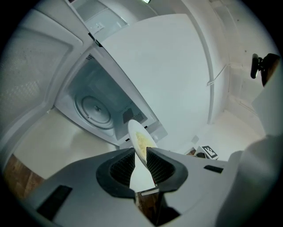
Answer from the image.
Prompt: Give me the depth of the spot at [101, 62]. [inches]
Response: About 5.1 in.

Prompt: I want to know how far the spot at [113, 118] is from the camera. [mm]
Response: I'd say 391 mm.

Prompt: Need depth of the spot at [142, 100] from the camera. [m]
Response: Maybe 0.216 m.

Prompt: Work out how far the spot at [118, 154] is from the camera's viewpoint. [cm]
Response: It's roughly 7.8 cm from the lens.

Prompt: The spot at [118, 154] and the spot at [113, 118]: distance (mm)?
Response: roughly 343 mm

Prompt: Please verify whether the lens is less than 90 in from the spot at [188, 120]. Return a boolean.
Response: true

